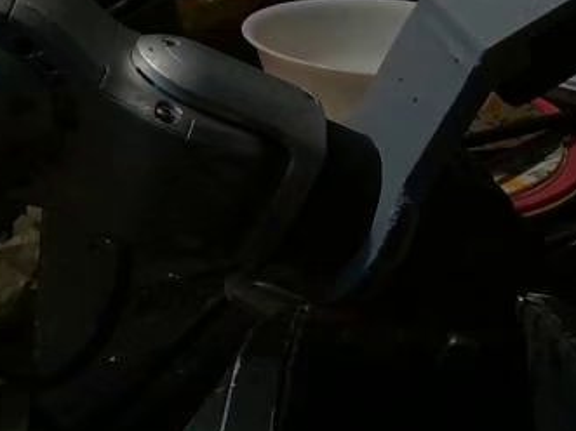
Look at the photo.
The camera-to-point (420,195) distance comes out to 214 millimetres.
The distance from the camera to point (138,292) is 292 millimetres.
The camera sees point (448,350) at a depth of 245 millimetres.
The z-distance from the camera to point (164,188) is 197 millimetres.
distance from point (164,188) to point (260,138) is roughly 30 millimetres
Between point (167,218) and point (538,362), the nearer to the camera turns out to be point (538,362).
